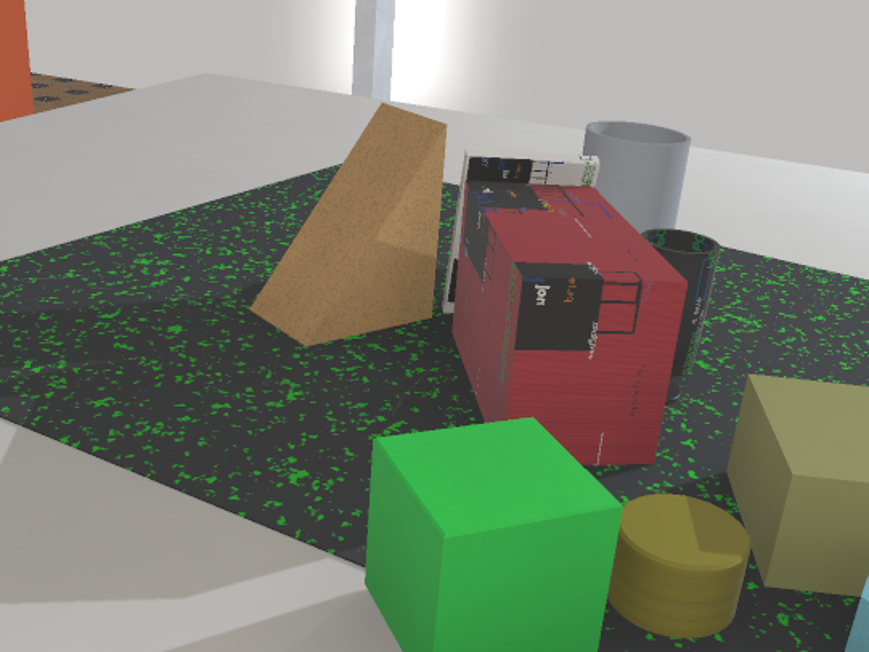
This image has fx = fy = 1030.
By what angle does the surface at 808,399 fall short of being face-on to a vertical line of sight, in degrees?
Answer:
0 degrees
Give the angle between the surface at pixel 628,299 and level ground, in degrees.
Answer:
90 degrees
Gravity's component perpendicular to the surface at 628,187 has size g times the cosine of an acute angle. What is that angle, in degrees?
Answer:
90 degrees
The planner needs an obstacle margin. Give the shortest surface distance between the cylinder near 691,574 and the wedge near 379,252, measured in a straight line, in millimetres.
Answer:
165 millimetres
